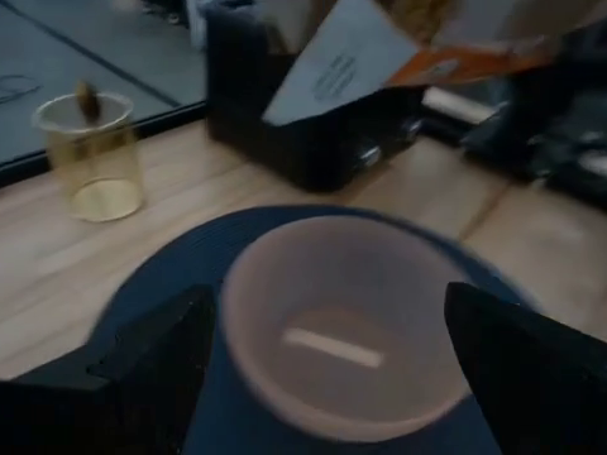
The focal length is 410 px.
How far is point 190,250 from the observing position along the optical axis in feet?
1.26

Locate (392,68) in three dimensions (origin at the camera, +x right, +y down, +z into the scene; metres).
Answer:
(0.037, -0.065, 0.168)

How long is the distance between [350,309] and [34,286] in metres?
0.26

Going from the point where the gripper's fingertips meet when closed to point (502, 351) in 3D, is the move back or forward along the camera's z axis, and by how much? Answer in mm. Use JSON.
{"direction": "back", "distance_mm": 27}

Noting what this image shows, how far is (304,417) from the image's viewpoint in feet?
0.73

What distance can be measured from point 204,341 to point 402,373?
0.793ft

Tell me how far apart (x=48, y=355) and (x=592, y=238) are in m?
0.56

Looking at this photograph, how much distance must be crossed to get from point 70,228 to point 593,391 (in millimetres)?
430

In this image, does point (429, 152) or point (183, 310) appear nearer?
point (183, 310)

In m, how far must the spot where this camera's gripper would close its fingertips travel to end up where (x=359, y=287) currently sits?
0.24

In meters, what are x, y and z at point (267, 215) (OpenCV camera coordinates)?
(-0.038, -0.013, 0.437)

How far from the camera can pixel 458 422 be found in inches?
11.21

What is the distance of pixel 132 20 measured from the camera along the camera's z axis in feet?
12.23

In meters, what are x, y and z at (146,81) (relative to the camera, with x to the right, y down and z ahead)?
(-1.075, -0.998, 2.783)

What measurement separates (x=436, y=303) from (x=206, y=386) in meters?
0.18

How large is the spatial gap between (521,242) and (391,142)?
0.20 m

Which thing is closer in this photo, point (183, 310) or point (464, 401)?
point (183, 310)

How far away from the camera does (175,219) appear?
0.42 metres

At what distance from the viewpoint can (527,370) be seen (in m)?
0.07

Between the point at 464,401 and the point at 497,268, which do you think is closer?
the point at 464,401

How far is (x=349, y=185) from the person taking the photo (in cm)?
50.4

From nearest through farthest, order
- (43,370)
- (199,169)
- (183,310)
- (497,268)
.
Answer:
1. (43,370)
2. (183,310)
3. (497,268)
4. (199,169)

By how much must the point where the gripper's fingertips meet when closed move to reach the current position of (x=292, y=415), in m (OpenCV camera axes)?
(-0.015, 0.084, 0.115)

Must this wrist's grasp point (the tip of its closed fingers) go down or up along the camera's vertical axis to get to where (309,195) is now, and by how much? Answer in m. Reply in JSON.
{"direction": "up", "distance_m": 0.058}

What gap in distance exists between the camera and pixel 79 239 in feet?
1.26

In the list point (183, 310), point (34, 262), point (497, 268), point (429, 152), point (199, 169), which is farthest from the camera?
point (429, 152)

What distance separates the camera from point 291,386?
289 mm
